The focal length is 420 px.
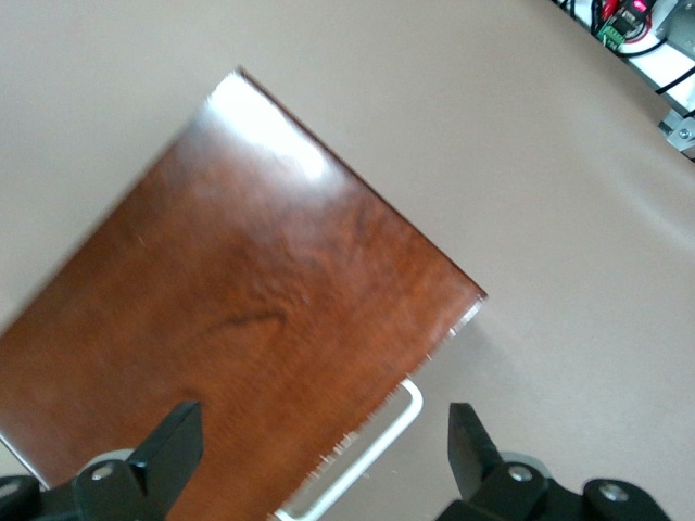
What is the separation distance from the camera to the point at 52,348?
1.077ft

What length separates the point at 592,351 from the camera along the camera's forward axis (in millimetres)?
497

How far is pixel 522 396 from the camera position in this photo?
501 mm

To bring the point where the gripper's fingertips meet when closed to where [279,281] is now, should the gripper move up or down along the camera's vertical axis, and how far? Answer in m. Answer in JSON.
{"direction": "up", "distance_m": 0.050}

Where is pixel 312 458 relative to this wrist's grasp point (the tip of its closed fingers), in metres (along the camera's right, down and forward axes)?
(-0.018, 0.080, 0.143)

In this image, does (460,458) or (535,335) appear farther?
(535,335)

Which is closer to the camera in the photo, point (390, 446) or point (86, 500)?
point (86, 500)

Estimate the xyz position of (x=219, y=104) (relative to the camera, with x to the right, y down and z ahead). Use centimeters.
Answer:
(-10.1, -12.4, 32.4)

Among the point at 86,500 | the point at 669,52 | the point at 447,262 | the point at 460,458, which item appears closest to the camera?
the point at 86,500

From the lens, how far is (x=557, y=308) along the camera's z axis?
50.2 centimetres

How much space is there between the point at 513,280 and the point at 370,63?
324mm

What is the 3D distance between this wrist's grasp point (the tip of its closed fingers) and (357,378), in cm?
14.5

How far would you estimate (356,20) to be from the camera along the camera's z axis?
535 millimetres

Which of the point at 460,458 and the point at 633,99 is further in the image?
the point at 633,99

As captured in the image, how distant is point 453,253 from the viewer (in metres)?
0.514

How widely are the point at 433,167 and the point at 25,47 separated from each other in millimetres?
577

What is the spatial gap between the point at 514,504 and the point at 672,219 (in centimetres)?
54.2

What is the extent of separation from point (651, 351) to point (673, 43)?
352 mm

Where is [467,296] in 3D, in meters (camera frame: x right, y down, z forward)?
(0.084, 0.023, 0.302)

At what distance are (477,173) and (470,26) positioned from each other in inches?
7.34

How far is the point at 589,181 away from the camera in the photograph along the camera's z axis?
0.504 m

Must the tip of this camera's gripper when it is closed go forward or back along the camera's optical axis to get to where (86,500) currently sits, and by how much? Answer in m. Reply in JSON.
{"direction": "back", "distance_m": 0.071}

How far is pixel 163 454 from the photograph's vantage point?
4.72 inches

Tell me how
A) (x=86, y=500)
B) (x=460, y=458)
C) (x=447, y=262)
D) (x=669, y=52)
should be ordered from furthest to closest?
1. (x=669, y=52)
2. (x=447, y=262)
3. (x=460, y=458)
4. (x=86, y=500)

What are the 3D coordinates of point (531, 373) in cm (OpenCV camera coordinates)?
(21.6, 13.0, 50.2)

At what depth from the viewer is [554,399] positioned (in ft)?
1.634

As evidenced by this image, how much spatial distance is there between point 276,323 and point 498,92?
40.6 centimetres
